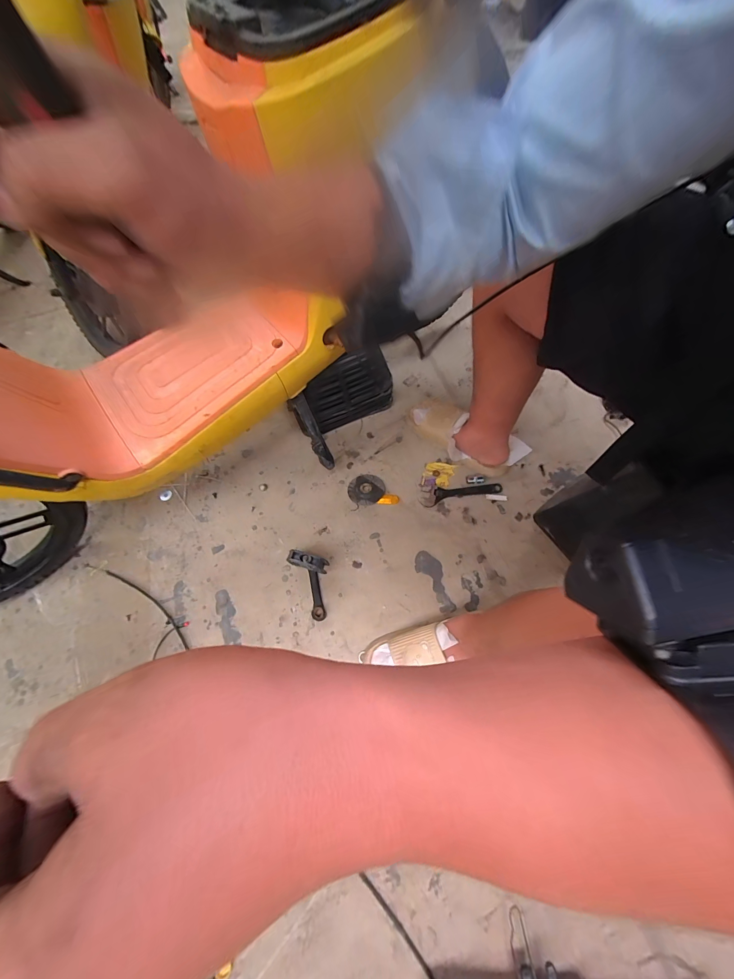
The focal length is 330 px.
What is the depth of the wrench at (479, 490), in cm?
79.0
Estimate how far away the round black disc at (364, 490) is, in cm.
81.4
